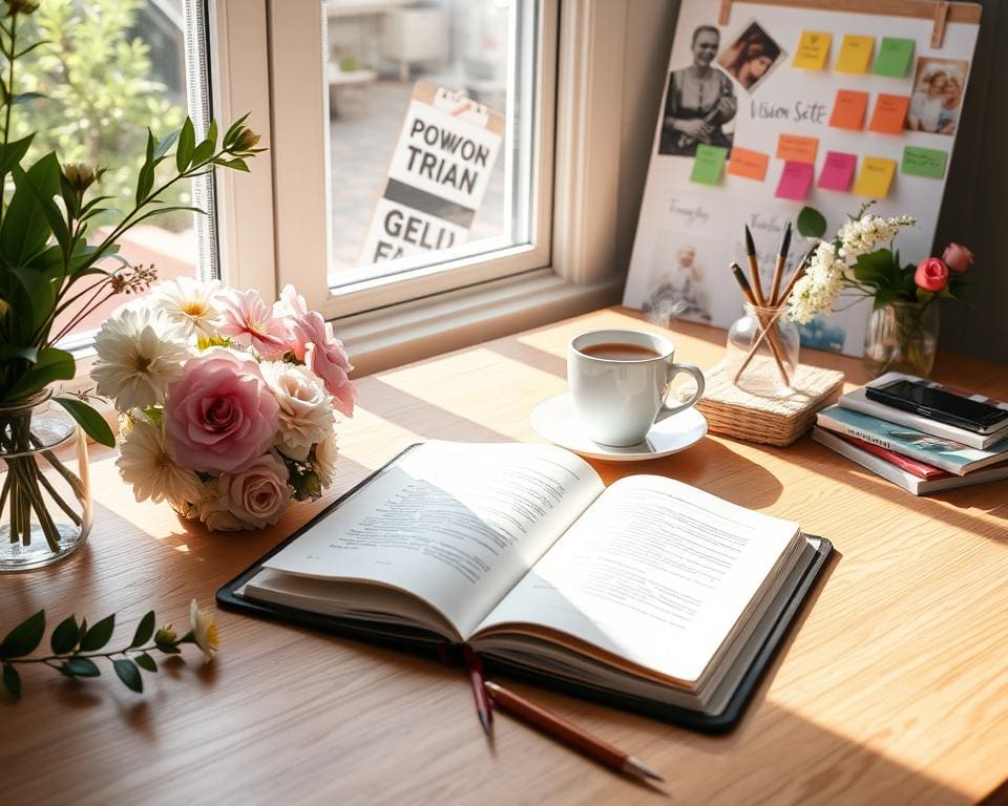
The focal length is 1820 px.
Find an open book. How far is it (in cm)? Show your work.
Pixel: (550, 568)
Endpoints: (294, 538), (794, 597)
Span in the image = sqrt((794 - 294)^2 + (597 - 538)^2) = 503 px
Real span: about 35.4 cm
Distance = focal length * real span / span in the image = 1820 * 35.4 / 503 = 128.1 cm
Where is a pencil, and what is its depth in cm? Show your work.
Pixel: (570, 733)
Endpoints: (484, 684), (663, 779)
Span in the image = sqrt((663 - 484)^2 + (779 - 684)^2) = 203 px
Real span: about 12.7 cm
Distance = focal length * real span / span in the image = 1820 * 12.7 / 203 = 113.9 cm
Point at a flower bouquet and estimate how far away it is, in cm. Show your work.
Pixel: (224, 401)
Endpoints: (114, 313), (329, 483)
Span in the image = sqrt((329 - 114)^2 + (483 - 313)^2) = 274 px
Real span: about 20.3 cm
Distance = focal length * real span / span in the image = 1820 * 20.3 / 274 = 134.8 cm
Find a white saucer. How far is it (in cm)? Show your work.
Pixel: (654, 445)
Endpoints: (532, 426), (700, 439)
Span in the image = sqrt((700 - 532)^2 + (439 - 426)^2) = 169 px
Real span: about 14.3 cm
Distance = focal length * real span / span in the image = 1820 * 14.3 / 169 = 154.0 cm
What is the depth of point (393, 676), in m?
1.213
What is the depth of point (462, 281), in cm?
193.9
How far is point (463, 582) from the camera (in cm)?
124.2
